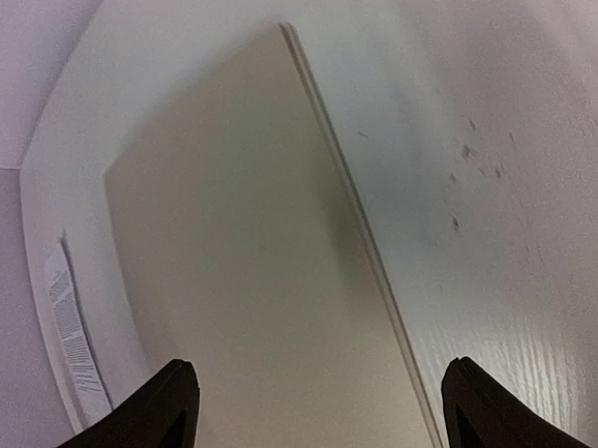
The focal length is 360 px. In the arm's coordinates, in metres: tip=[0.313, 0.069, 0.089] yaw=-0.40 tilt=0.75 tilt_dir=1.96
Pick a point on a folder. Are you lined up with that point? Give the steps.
Folder: pixel (239, 242)
Where the gripper would land if it went straight down: (425, 304)
Gap right in the picture ≈ -0.133 m
Gap up in the picture ≈ 0.030 m
Picture right, in the arm's axes = (cos(yaw), sin(yaw)) = (cos(-0.40), sin(-0.40)) = (0.921, -0.389)
Picture up, in the arm's axes = (-sin(yaw), cos(yaw)) = (0.389, 0.921)
Move = gap right × picture right + gap up × picture up = -0.133 × (0.921, -0.389) + 0.030 × (0.389, 0.921) = (-0.111, 0.079) m
Target = tip + move = (0.313, 0.069) + (-0.111, 0.079) = (0.202, 0.148) m
Length of the move = √((-0.111)² + 0.079²) = 0.136 m
Lined up (within 0.02 m)? 0.136 ≥ 0.02, so no
